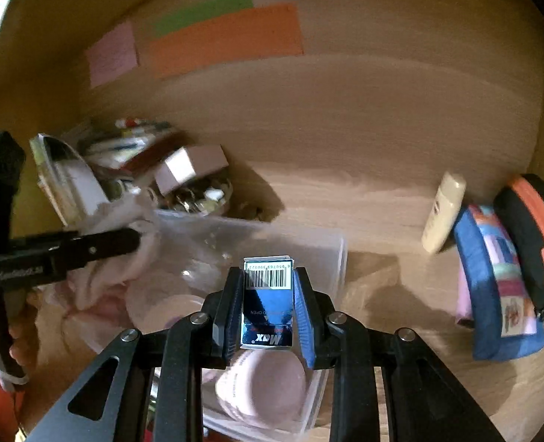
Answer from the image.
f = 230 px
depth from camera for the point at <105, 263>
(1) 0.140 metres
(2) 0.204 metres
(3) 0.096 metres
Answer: 1
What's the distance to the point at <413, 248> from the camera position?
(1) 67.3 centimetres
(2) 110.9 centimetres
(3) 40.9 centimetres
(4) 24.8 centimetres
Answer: 4
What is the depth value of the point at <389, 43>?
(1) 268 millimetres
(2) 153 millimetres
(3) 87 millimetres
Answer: 2
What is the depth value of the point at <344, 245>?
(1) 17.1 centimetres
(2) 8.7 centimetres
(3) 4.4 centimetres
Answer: 1
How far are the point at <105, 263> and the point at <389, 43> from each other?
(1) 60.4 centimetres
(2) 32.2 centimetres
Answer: 2
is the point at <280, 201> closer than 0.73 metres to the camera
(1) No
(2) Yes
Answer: 2
